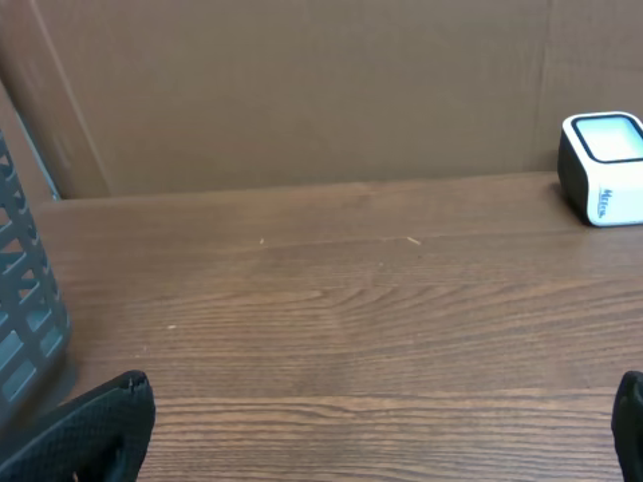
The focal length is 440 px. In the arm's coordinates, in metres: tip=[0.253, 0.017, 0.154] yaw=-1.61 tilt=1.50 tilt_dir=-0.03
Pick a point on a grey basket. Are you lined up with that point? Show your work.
Grey basket: pixel (7, 319)
Going straight down, the gripper lands: below the image
Error right in the image ≈ -0.235 m
Error up in the image ≈ 0.139 m
Image right, in the arm's axes = (cos(yaw), sin(yaw)) = (cos(-1.61), sin(-1.61)) = (-0.039, -0.999)
Image up, in the arm's axes = (-sin(yaw), cos(yaw)) = (0.999, -0.039)
Move = error right × image right + error up × image up = -0.235 × (-0.039, -0.999) + 0.139 × (0.999, -0.039) = (0.148, 0.229) m
Goal = tip + move = (0.253, 0.017) + (0.148, 0.229) = (0.401, 0.246) m
Length of the move = √(0.148² + 0.229²) = 0.273 m
Lined up (within 0.02 m)? 0.273 ≥ 0.02, so no
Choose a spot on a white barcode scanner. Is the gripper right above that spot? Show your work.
White barcode scanner: pixel (614, 166)
Going straight down, the gripper lands: below the image
Error right in the image ≈ 0.237 m
Error up in the image ≈ 0.362 m
Image right, in the arm's axes = (cos(yaw), sin(yaw)) = (cos(-1.61), sin(-1.61)) = (-0.039, -0.999)
Image up, in the arm's axes = (-sin(yaw), cos(yaw)) = (0.999, -0.039)
Move = error right × image right + error up × image up = 0.237 × (-0.039, -0.999) + 0.362 × (0.999, -0.039) = (0.352, -0.251) m
Goal = tip + move = (0.253, 0.017) + (0.352, -0.251) = (0.605, -0.234) m
Length of the move = √(0.352² + (-0.251)²) = 0.432 m
Lined up (within 0.02 m)? 0.432 ≥ 0.02, so no
